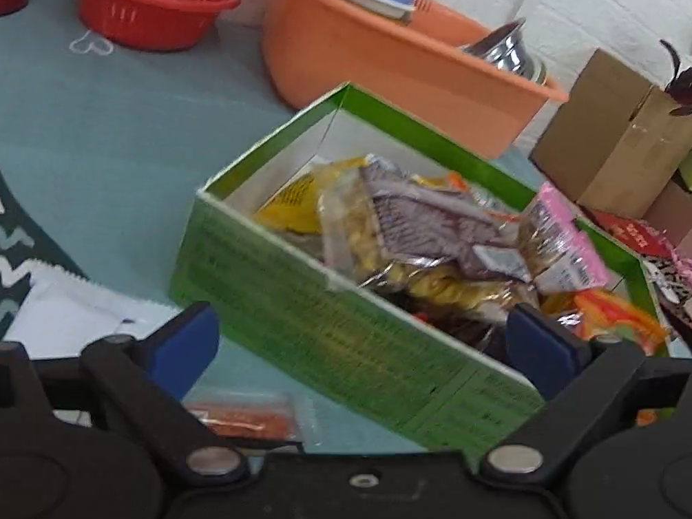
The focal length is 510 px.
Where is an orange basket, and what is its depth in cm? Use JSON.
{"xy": [322, 43], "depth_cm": 41.5}
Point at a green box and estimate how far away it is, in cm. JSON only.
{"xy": [334, 335], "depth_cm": 21.0}
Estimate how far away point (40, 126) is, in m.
0.29
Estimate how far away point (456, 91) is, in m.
0.45
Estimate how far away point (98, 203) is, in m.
0.26
